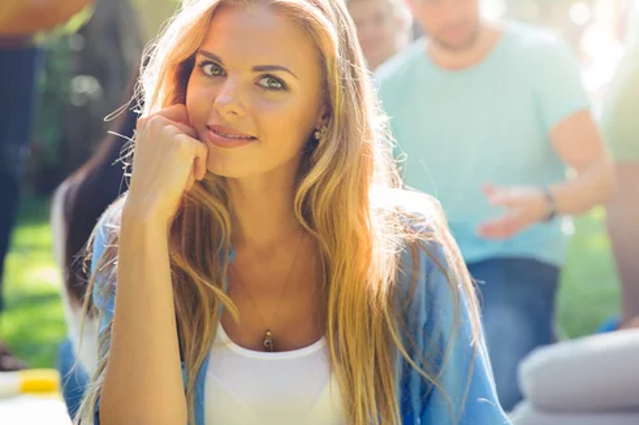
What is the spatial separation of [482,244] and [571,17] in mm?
22973

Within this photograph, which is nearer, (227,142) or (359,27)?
(227,142)

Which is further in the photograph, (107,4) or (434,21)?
(107,4)

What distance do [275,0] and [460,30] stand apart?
5.51 ft

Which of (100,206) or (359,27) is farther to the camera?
(359,27)

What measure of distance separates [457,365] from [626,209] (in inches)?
95.6

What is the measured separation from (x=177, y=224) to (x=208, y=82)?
29cm

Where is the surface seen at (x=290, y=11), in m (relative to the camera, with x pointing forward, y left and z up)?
(1.88, 0.05, 0.35)

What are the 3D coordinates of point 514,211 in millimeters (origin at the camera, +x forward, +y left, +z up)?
(3040, -540, 4)

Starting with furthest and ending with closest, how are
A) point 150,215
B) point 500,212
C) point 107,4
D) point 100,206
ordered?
point 107,4, point 500,212, point 100,206, point 150,215

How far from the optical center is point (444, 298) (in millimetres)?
1899

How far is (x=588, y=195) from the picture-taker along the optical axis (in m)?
3.24

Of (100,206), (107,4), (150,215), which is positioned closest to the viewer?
(150,215)

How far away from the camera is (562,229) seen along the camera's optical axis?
342 centimetres

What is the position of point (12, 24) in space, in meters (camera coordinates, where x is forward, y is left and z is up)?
(3.68, 1.04, 0.64)

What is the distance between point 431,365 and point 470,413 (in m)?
0.11

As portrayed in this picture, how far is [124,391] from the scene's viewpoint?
1791 mm

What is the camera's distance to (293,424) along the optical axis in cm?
189

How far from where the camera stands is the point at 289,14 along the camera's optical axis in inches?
74.2

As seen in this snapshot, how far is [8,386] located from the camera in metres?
3.23

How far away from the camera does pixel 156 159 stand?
72.4 inches

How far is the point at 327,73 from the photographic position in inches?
75.3

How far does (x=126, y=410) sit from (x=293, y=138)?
0.54 m
